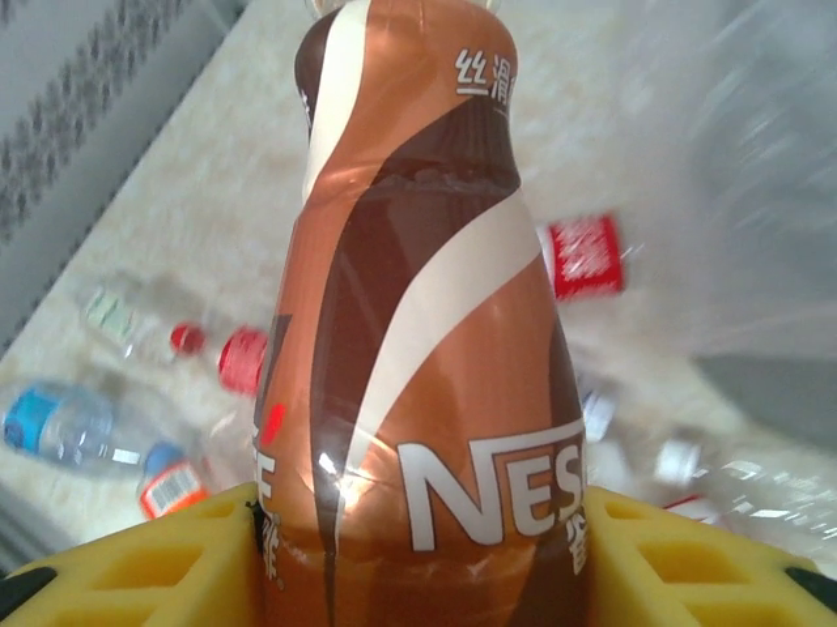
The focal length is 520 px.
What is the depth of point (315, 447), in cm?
6.4
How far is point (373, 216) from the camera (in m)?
0.07
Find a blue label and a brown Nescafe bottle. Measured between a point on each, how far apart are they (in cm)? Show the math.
Blue label: pixel (33, 408), depth: about 45.2 cm
Brown Nescafe bottle: pixel (420, 440), depth: about 6.2 cm
Offset in the image plane: about 34.9 cm
Depth offset = 45.2 - 6.2 = 39.0 cm
Total distance = sqrt(offset in the image plane^2 + depth offset^2) = sqrt(34.9^2 + 39.0^2) = 52.3 cm
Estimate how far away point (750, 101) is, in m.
0.45
